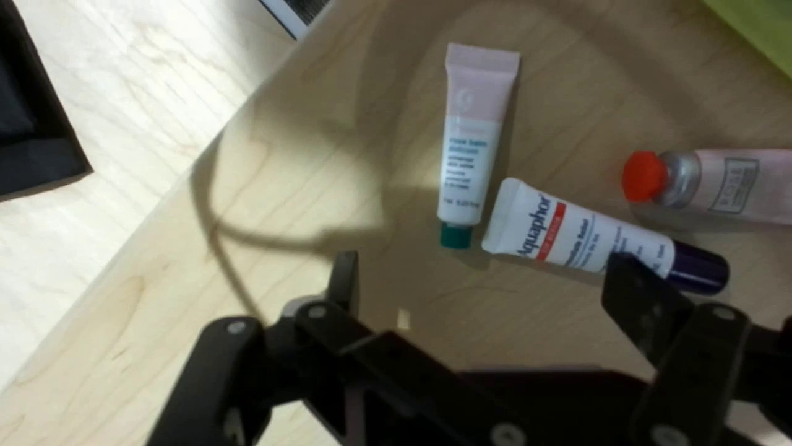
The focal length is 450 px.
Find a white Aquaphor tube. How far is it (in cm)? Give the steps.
Location: (581, 231)
Edge pixels: (492, 214), (722, 257)
Span in pixels = sqrt((722 - 492)^2 + (257 - 214)^2) = 234 px
Physical span: about 8.5 cm
Distance = focal length * physical span / span in pixels = 450 * 8.5 / 234 = 16.3 cm
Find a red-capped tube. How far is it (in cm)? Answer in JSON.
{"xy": [736, 186], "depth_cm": 15.2}
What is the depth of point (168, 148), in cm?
24.7
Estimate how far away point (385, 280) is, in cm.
18.2
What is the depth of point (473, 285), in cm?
18.1
